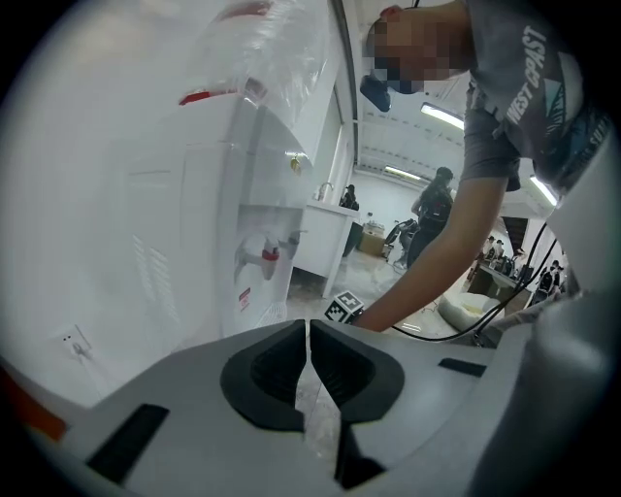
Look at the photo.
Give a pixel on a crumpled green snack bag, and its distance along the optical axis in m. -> No crumpled green snack bag visible
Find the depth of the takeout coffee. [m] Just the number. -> No takeout coffee in view
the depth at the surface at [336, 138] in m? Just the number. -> 2.33
